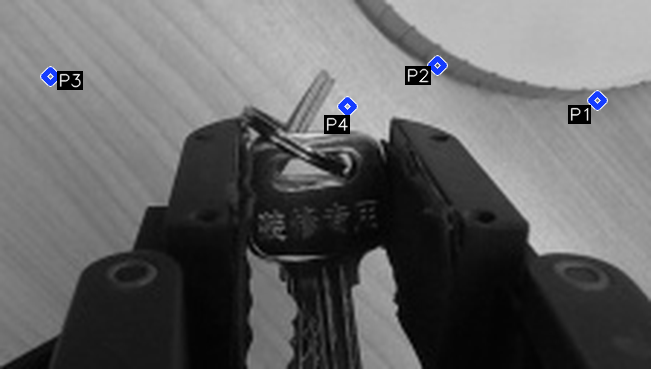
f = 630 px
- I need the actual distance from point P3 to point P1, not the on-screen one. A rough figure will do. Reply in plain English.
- I'd say 19 cm.
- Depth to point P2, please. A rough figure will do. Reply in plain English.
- Looks like 22 cm.
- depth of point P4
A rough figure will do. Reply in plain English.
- Looks like 22 cm.
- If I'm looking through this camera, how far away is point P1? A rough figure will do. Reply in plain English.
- Depth: 23 cm.
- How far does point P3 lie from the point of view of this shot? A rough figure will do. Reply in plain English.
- Depth: 20 cm.
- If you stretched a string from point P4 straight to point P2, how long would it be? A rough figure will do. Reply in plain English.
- 3 cm or so.
